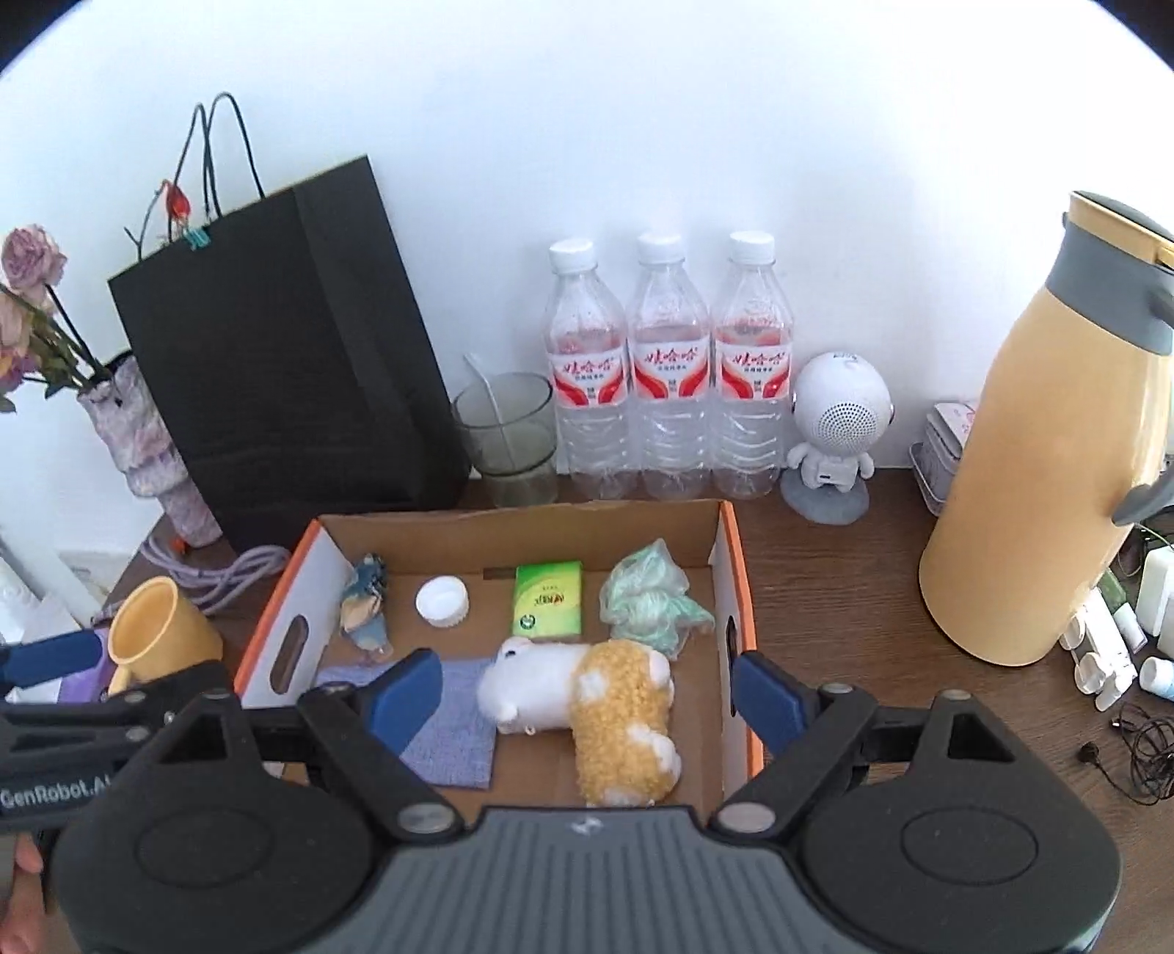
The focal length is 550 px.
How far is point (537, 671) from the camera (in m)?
0.316
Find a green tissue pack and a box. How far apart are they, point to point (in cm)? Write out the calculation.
Green tissue pack: at (548, 591), depth ~ 39.6 cm
Box: at (483, 548), depth ~ 42.2 cm
Gap in the image plane ~ 6.1 cm
Depth gap = 42.2 - 39.6 = 2.6 cm
Straight-line distance = sqrt(gap in the image plane**2 + depth gap**2) = sqrt(6.1**2 + 2.6**2) = 6.6 cm
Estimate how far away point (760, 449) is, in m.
0.425
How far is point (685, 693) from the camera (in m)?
0.345
